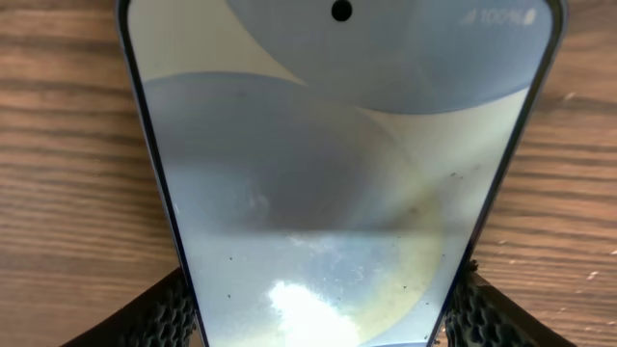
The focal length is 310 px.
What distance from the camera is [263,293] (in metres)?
0.091

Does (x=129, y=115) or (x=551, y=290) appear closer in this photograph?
(x=129, y=115)

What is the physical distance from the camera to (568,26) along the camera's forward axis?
0.200ft

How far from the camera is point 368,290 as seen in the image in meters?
0.091

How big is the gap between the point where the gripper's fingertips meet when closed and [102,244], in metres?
0.071

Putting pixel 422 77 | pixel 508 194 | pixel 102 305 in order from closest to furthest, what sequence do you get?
pixel 422 77, pixel 508 194, pixel 102 305

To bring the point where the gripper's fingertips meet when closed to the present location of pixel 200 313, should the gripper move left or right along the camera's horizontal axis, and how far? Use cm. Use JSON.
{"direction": "left", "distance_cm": 3.2}

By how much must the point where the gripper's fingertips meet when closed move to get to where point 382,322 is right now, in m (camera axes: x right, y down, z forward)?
(0.024, 0.012, 0.002)

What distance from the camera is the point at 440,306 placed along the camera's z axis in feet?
0.307

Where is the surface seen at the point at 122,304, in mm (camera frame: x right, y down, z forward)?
(-74, 51, 123)

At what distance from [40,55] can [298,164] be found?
66 millimetres

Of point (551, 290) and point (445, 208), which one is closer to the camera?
point (445, 208)

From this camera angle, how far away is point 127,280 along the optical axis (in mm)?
115

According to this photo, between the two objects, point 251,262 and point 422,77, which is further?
point 251,262

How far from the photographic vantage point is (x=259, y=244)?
0.271 ft

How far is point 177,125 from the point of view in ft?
0.221

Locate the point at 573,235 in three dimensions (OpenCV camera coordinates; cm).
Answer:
(7.5, 1.7, 8.8)

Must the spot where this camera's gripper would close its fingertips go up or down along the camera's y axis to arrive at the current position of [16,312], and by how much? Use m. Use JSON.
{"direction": "down", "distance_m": 0.025}

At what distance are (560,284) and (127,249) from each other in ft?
0.466

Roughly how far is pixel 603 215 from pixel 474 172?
0.145ft

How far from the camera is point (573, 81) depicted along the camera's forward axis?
0.066m

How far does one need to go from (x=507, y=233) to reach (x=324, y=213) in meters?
0.055

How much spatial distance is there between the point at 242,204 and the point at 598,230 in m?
0.098

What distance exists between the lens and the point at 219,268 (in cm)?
8.6

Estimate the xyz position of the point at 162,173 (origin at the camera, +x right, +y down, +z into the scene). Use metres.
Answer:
(-0.034, 0.000, 0.072)

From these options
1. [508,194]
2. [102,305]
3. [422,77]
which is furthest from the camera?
[102,305]
